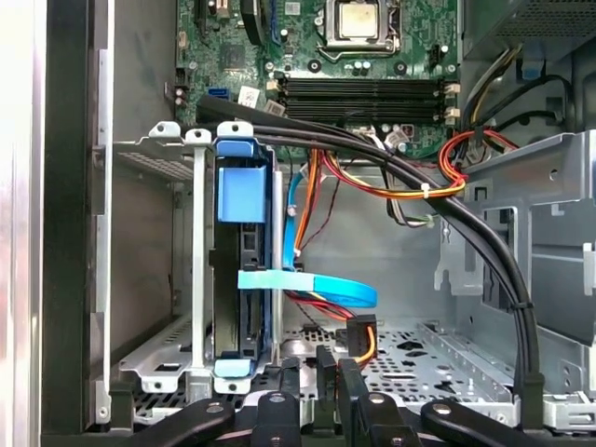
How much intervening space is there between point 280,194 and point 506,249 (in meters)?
0.134

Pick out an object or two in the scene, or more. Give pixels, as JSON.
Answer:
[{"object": "cage", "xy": [191, 270]}, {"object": "flat blue cable", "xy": [321, 286]}]

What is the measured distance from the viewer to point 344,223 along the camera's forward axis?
337 mm

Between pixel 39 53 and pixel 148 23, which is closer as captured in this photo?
pixel 148 23

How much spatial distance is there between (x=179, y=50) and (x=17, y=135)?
17.0 cm

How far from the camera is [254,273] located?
0.557 ft

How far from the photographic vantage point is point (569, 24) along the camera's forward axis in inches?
10.83

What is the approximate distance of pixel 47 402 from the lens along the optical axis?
0.160m

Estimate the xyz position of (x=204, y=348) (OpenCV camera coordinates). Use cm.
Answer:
(-4.7, 6.0, 18.3)

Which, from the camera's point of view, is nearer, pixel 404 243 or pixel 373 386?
pixel 373 386

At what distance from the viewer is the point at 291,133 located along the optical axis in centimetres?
24.9

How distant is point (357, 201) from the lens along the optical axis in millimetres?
338

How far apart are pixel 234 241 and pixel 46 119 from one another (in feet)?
0.325

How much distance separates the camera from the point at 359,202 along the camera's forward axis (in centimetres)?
33.8

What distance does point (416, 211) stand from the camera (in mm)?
331

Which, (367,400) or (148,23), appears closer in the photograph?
(367,400)

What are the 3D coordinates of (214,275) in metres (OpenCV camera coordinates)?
(-0.041, 0.023, 0.182)

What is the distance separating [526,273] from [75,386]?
0.246 metres
